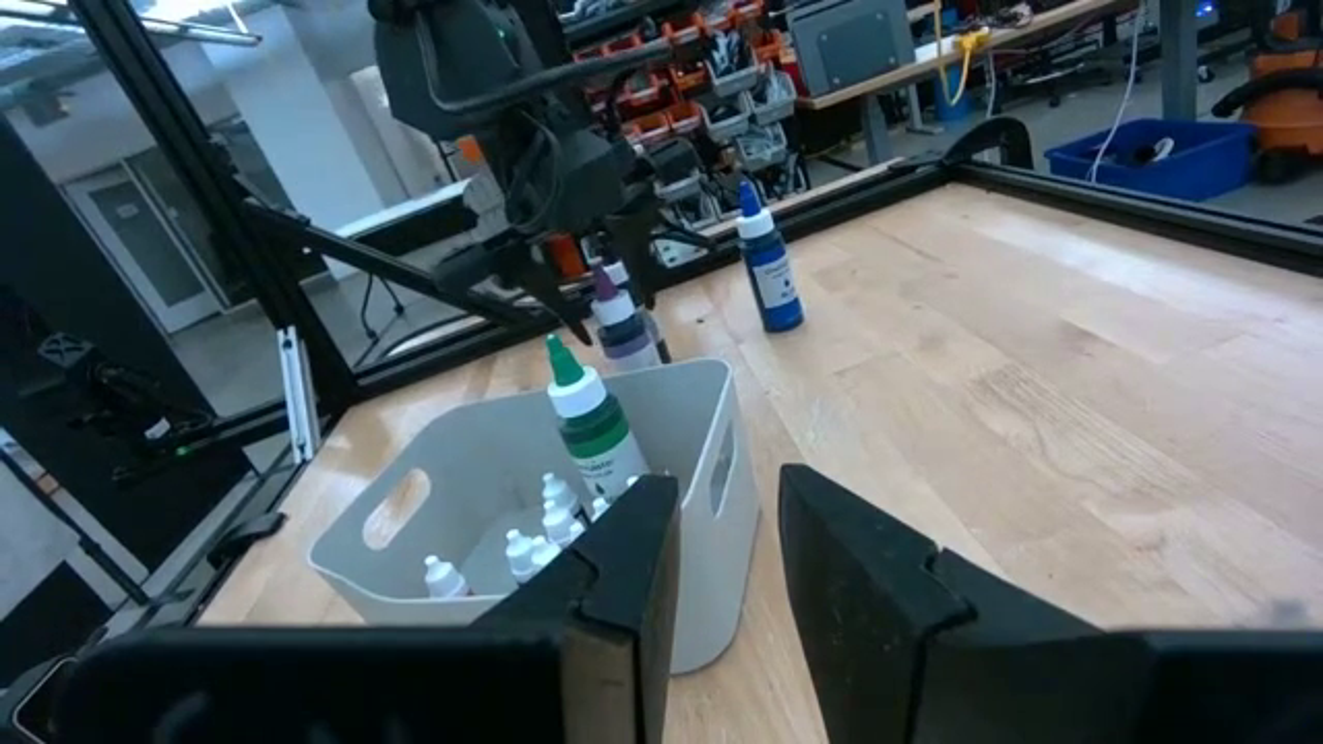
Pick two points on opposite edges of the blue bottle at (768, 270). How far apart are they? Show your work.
Real size ≈ 11.7 cm
Opposite edges: (742, 185), (787, 329)
Size in the image = sqrt((787 - 742)^2 + (329 - 185)^2) = 151 px
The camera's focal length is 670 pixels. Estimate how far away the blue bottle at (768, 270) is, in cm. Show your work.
Distance = focal length * real size / size in the image = 670 * 11.7 / 151 = 51.9 cm
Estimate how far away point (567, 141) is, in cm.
36.3
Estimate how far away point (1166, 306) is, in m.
0.39
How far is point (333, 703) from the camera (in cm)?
3.6
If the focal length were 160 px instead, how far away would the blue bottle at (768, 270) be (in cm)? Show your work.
Distance = focal length * real size / size in the image = 160 * 11.7 / 151 = 12.4 cm
